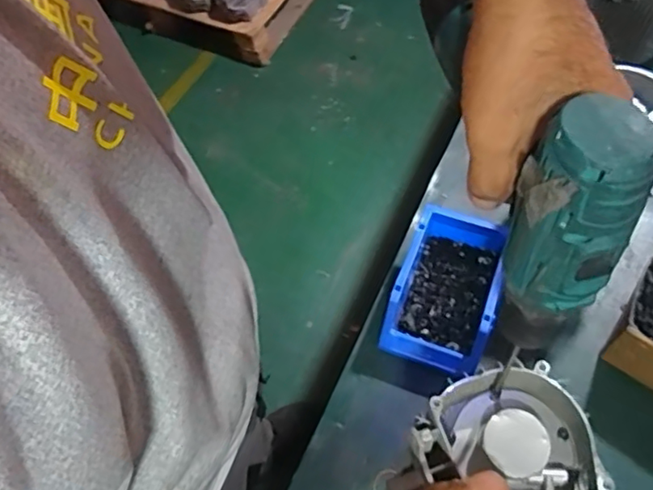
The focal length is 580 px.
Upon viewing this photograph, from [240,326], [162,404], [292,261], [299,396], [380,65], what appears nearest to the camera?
[162,404]

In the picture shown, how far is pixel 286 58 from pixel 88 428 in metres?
1.952

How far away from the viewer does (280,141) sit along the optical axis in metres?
1.828

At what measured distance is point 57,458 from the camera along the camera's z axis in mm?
212

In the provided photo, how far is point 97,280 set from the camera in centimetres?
24.7

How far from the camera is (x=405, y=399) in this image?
682 millimetres

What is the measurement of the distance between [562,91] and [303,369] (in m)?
1.231

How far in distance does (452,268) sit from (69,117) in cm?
57.4

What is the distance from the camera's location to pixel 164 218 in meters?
0.287

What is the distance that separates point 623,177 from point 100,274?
8.44 inches

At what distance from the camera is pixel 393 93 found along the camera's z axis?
75.24 inches

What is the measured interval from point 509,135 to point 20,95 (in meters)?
0.205

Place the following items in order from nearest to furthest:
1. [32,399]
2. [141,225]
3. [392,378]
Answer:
1. [32,399]
2. [141,225]
3. [392,378]

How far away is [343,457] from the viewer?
2.146ft

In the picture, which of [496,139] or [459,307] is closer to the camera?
[496,139]

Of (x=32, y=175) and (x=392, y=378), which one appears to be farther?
(x=392, y=378)

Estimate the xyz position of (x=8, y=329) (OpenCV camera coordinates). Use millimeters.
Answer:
(-102, 27, 189)

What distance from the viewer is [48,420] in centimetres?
20.6

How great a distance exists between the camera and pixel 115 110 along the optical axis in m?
0.237

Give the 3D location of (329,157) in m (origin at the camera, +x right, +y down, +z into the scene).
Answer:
(0.009, -0.271, 1.783)

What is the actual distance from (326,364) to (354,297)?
0.204 m

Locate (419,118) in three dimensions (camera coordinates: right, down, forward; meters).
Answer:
(0.296, -0.407, 1.851)

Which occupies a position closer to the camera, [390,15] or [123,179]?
[123,179]
